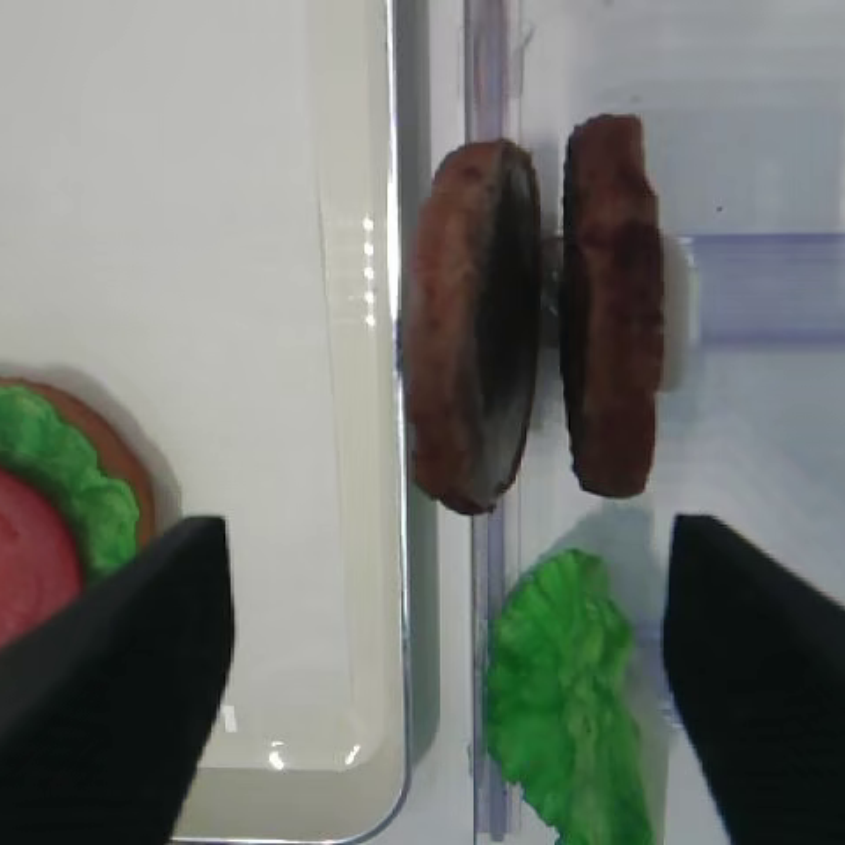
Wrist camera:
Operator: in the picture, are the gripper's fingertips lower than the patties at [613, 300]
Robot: yes
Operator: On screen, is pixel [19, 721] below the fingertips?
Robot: yes
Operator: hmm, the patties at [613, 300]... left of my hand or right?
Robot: right
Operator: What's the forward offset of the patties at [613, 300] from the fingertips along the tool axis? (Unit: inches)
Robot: 2.3 in
